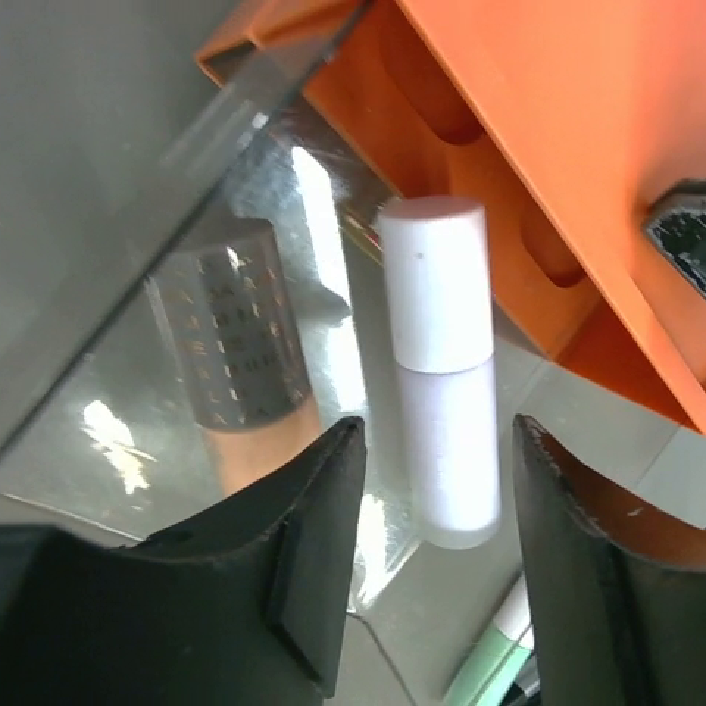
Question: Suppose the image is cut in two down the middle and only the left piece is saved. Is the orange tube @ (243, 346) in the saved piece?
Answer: Yes.

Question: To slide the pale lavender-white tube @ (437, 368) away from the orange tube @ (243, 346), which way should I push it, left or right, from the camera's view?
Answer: Right.

